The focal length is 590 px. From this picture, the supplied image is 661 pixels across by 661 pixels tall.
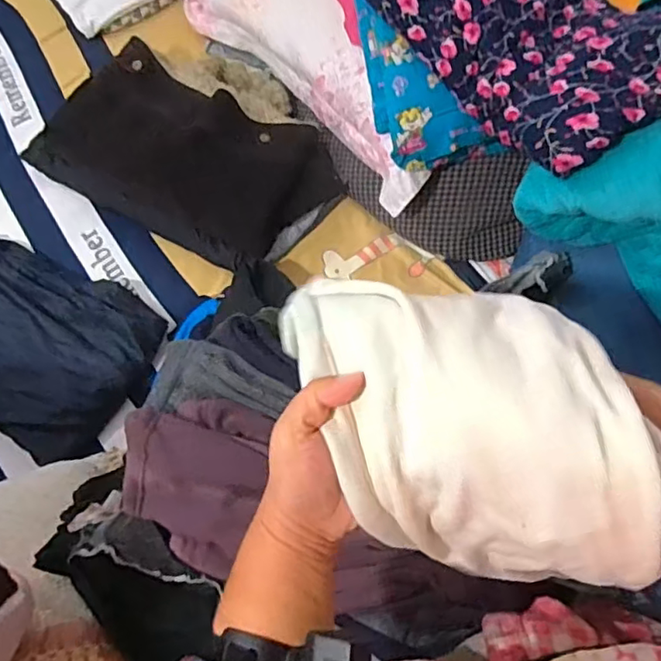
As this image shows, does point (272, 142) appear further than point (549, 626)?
Yes

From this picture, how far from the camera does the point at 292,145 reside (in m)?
1.119

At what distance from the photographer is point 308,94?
1166mm

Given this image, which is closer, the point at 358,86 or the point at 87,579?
the point at 87,579

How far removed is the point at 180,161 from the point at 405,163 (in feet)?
1.413

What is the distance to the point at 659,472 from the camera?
0.994 ft

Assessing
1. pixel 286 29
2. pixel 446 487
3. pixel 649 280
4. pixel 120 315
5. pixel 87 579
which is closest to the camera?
pixel 446 487

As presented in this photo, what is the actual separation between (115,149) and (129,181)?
71mm

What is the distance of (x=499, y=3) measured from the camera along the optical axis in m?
0.887

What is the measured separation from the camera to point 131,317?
3.358 feet

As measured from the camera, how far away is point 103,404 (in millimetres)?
1005

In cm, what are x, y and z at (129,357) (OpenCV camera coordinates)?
(-34.2, 4.6, 101.3)

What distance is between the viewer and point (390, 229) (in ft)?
3.771

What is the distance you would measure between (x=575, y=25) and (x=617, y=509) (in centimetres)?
86.1

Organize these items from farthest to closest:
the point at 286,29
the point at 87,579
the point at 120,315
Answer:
the point at 286,29
the point at 120,315
the point at 87,579

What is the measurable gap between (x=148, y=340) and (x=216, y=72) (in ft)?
2.056

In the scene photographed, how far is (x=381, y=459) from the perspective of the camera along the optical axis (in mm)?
353

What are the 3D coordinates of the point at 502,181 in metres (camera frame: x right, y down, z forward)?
(0.316, -0.274, 1.061)

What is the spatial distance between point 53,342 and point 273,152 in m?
0.520

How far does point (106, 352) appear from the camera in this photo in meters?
1.014

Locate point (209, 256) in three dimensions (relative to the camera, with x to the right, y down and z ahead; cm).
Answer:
(-22.8, -14.0, 111.2)

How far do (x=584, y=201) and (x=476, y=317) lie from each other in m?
0.583
